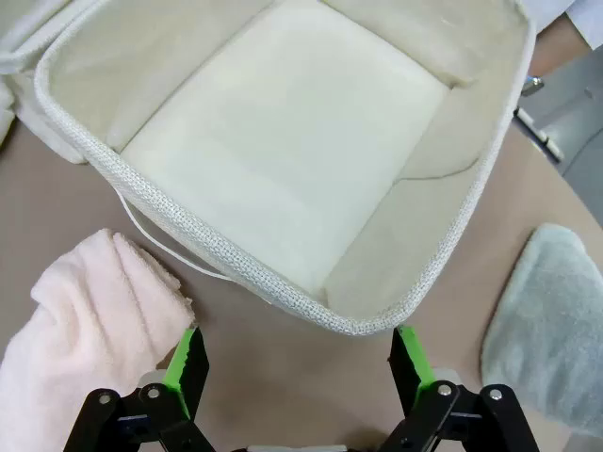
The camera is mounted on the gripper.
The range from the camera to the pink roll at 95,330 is 0.157 m.
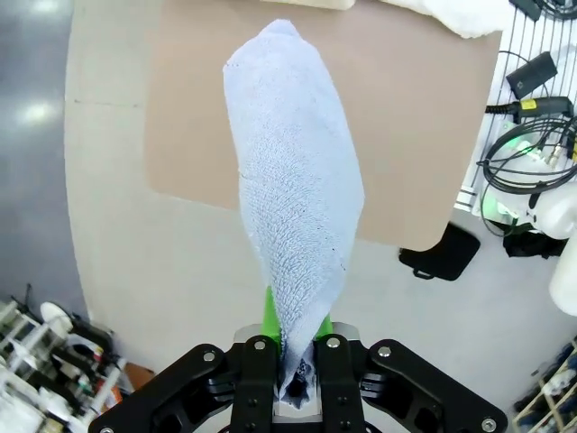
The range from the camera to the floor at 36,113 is 1.474 m.
